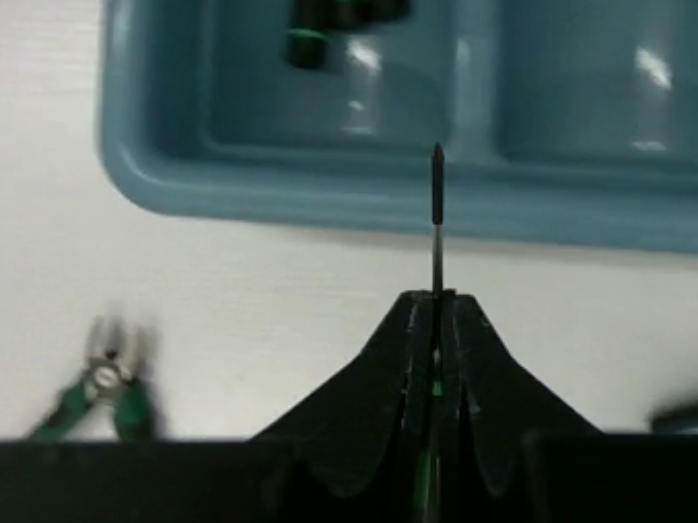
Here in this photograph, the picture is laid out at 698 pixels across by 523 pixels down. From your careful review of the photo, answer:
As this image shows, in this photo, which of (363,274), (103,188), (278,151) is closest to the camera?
(278,151)

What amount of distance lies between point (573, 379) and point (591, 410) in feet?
0.05

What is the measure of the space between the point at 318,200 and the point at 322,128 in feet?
0.29

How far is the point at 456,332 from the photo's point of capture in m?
0.12

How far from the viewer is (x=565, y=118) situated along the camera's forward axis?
34.7cm

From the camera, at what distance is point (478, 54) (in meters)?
0.31

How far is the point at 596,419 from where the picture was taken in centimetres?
36.7

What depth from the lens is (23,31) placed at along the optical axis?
0.42 metres

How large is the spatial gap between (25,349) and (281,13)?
21.6 centimetres

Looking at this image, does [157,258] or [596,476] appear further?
[157,258]

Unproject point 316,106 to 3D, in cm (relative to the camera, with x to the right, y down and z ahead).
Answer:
(-1.5, -7.1, 37.2)

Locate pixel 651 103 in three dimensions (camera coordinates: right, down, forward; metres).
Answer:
(0.132, -0.068, 0.338)

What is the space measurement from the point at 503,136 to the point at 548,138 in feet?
0.11

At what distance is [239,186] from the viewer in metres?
0.30

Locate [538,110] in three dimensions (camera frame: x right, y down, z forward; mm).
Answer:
(83, -66, 347)

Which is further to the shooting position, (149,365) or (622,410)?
(149,365)

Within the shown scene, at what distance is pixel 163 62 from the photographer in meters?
0.31

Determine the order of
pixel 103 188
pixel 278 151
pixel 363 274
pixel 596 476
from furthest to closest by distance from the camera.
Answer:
pixel 103 188
pixel 363 274
pixel 278 151
pixel 596 476

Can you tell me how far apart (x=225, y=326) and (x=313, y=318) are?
0.147ft

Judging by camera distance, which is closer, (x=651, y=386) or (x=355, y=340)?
(x=651, y=386)

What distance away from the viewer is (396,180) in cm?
29.5

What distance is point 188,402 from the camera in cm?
41.5

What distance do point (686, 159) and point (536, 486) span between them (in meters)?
0.34
